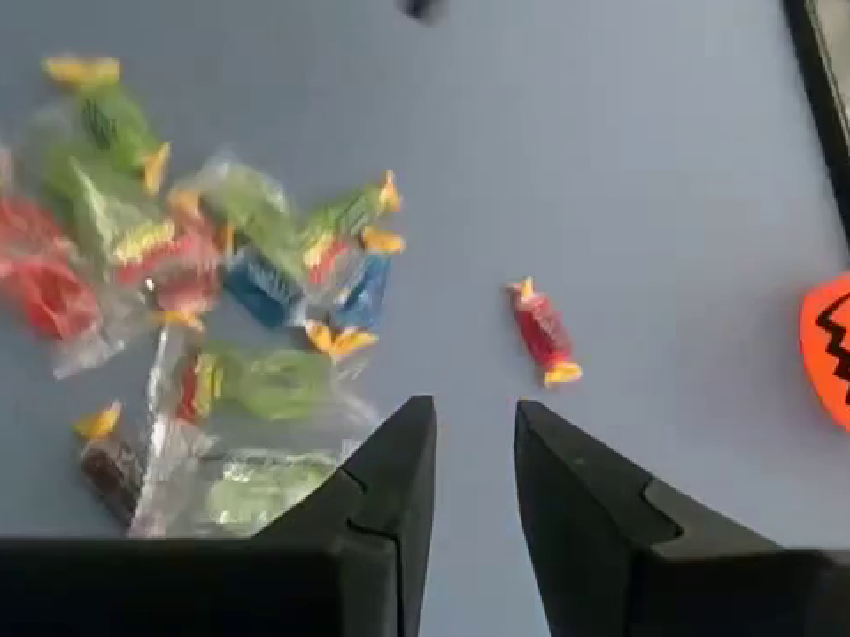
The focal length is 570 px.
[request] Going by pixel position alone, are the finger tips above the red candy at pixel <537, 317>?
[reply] No
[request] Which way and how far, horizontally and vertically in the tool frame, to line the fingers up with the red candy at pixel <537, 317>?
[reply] Right by 4.0 centimetres; down by 3.4 centimetres
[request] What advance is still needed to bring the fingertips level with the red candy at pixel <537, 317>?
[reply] Approx. 15.0 centimetres
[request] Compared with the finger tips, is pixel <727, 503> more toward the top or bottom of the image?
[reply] Bottom
